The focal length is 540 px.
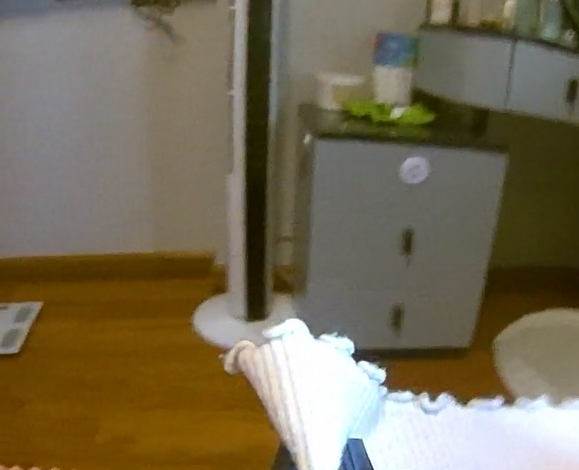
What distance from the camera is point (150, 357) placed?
1229mm

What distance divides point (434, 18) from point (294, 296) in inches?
30.50

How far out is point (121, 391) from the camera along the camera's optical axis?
1114 millimetres

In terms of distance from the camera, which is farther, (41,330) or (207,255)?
(207,255)

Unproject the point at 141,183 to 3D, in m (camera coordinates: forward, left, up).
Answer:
(1.503, 0.417, 0.153)

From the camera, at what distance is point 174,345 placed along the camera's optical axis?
1281 mm

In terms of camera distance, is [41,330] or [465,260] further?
[41,330]

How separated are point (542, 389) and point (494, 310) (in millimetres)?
361

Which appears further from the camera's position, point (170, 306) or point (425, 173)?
point (170, 306)

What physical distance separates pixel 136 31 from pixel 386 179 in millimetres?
801

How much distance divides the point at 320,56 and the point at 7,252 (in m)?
1.09

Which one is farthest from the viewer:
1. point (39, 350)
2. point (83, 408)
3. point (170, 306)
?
point (170, 306)

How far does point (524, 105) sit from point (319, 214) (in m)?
0.48

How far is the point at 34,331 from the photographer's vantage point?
1.31 m

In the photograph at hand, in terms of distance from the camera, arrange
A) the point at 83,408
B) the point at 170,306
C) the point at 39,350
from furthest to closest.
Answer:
the point at 170,306, the point at 39,350, the point at 83,408

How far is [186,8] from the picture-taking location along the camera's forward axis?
4.401ft

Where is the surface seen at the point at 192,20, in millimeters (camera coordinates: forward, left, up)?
(1355, 257, 577)

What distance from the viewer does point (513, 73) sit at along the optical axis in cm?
99.9

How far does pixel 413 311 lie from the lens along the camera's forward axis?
1175 mm

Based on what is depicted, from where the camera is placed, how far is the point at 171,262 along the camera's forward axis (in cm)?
157.5

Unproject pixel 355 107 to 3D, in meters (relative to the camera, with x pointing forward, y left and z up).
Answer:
(1.205, -0.145, 0.291)

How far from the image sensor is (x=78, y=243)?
1550 mm

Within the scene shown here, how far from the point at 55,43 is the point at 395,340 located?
1.19 m
